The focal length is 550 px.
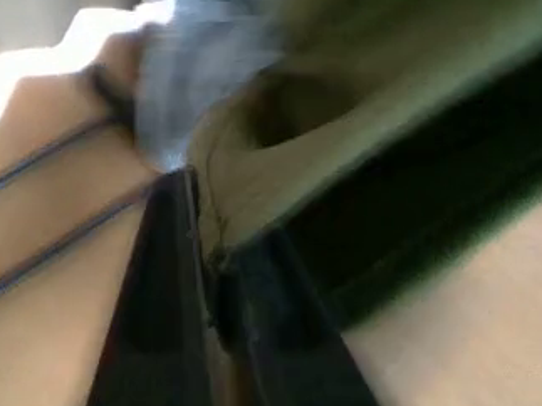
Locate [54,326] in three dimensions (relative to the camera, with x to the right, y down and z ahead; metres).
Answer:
(-0.300, 0.171, 0.722)

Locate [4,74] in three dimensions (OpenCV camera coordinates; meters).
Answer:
(-0.464, -0.226, 0.893)

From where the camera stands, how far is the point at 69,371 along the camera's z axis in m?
0.696

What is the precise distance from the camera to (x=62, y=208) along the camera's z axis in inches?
31.62

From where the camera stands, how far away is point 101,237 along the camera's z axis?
79.1cm

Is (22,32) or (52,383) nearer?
(52,383)

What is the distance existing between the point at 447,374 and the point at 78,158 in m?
0.618

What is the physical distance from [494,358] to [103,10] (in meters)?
0.819

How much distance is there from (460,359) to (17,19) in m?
0.830

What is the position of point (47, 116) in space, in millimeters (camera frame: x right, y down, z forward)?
(-376, -147, 878)

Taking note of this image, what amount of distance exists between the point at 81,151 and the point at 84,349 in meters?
0.320

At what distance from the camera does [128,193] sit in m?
0.836

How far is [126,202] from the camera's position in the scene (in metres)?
0.830

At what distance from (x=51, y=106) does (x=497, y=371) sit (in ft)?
2.548

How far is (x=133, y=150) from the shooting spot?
2.871 ft

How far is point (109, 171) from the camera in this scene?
0.842m

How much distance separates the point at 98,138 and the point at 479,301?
24.32 inches

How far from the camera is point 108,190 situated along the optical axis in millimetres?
827

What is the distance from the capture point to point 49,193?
813 mm
